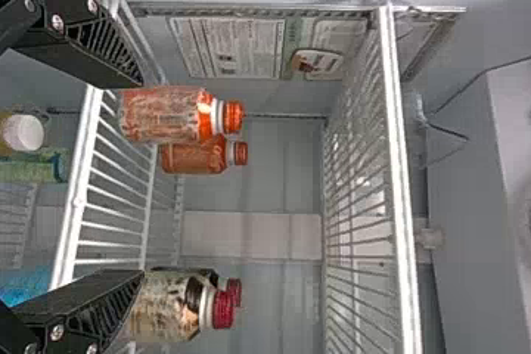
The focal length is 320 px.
[request] When the bottle at pixel column 167, row 114 is dragged toward the photo's centre, which side of it trails, left or right?
[reply] left
[request] Which side edge of the image, left or right, would the bottle at pixel column 167, row 114 reach first if pushed sideways along the shortest route out?
[reply] left
